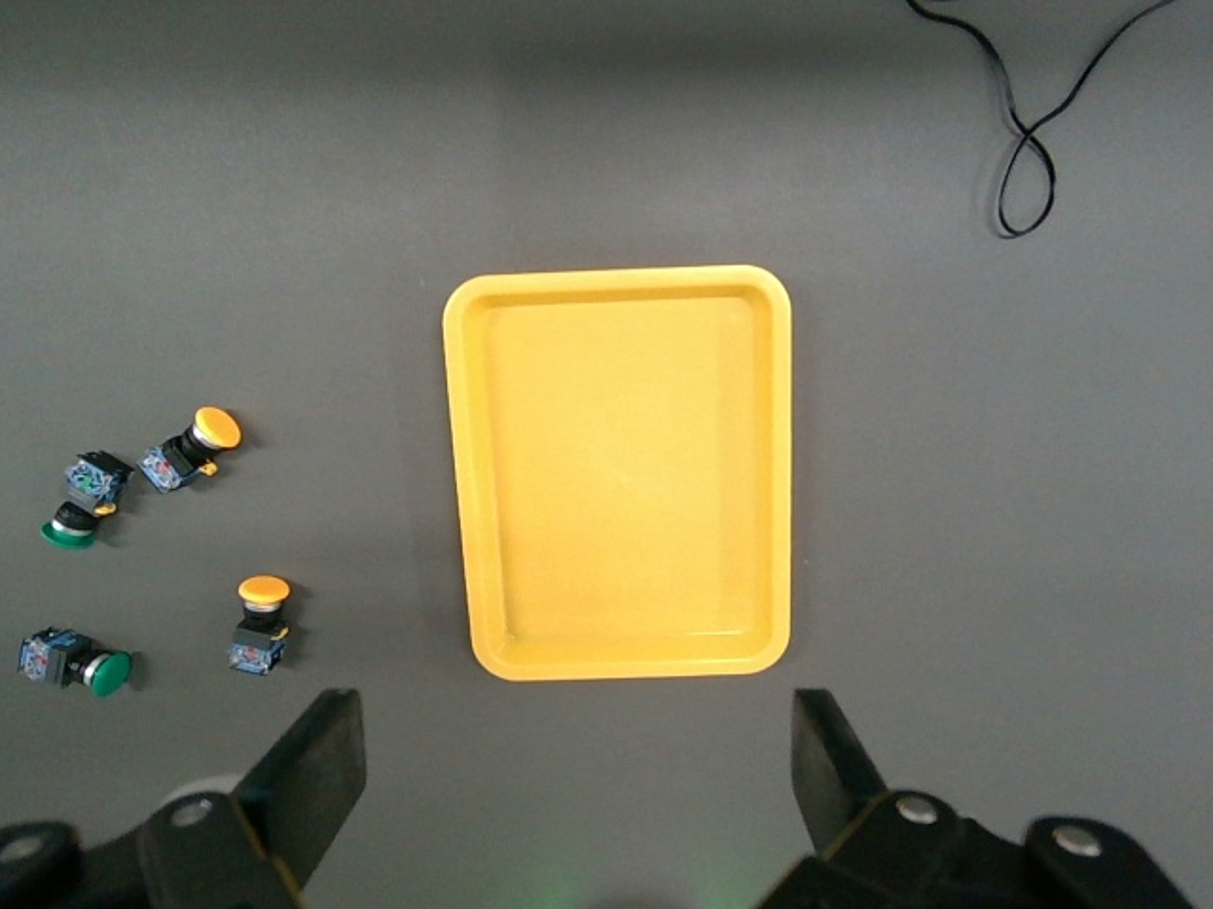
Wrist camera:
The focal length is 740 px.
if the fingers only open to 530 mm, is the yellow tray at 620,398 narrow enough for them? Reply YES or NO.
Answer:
YES.
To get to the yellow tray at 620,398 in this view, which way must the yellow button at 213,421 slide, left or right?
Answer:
Right.
